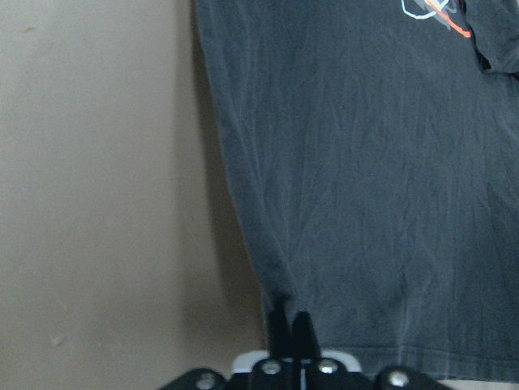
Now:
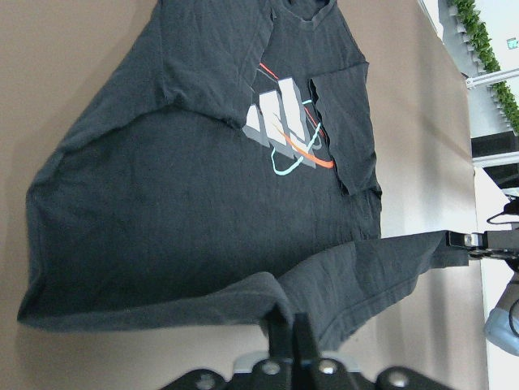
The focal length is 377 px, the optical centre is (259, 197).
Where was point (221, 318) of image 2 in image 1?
moved
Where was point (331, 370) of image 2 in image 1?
on the gripper
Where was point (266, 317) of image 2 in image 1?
on the gripper
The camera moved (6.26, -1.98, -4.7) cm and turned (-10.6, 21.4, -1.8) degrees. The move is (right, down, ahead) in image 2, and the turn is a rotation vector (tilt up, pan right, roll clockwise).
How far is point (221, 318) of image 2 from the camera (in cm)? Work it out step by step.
Same point in image 1: it moved, so can't triangulate
Depth by eye ~ 18.6 cm
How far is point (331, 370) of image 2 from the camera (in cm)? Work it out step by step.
Same point in image 1: it moves with the camera, so can't triangulate
Depth by eye ~ 11.0 cm
